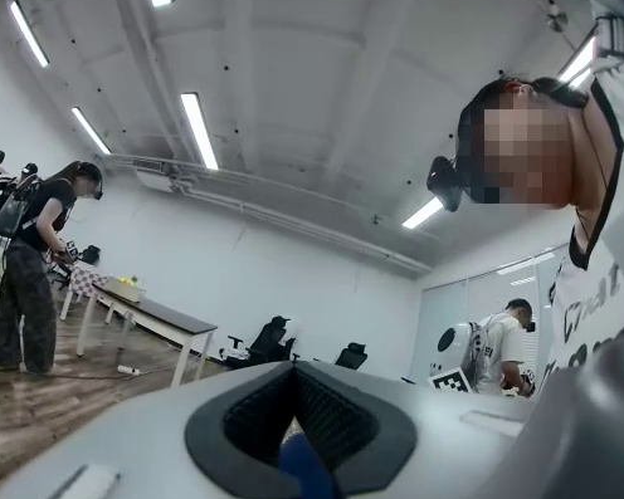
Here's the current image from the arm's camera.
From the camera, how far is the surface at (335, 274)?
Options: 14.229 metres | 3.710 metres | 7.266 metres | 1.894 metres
3.710 metres
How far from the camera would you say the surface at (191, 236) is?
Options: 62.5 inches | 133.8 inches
133.8 inches
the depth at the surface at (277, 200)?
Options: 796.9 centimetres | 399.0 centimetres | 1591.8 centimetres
399.0 centimetres
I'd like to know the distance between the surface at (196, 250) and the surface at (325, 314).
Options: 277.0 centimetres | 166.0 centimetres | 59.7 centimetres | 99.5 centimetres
277.0 centimetres
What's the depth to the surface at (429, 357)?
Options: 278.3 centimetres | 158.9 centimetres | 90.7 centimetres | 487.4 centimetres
278.3 centimetres
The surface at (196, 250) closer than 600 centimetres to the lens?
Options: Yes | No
Yes
